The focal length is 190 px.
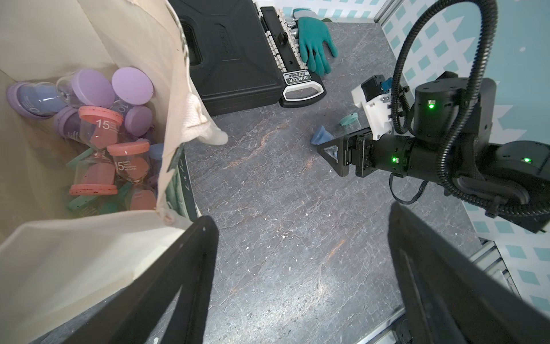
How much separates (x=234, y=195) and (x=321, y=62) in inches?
14.69

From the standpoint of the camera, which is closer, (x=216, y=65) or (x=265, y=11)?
(x=216, y=65)

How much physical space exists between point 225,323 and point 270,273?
3.97 inches

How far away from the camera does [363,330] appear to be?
1.265 feet

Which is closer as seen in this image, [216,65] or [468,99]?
[468,99]

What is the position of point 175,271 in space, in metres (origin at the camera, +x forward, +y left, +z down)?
(0.066, 0.035, 0.034)

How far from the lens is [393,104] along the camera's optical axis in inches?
10.13

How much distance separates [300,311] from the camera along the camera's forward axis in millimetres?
354

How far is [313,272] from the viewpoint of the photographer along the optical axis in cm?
39.3

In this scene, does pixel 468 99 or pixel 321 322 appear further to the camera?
pixel 321 322

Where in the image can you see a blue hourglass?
(321,138)

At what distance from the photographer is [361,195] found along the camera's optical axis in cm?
50.6

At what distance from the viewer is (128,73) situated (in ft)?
0.726

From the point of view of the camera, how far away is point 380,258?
1.541ft

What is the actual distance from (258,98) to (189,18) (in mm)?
192

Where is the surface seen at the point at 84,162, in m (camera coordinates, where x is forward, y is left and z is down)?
(0.229, 0.229, -0.004)

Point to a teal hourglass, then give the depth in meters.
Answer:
(349, 120), 0.494 meters

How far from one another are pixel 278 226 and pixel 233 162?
6.22 inches

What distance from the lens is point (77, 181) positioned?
22.3cm
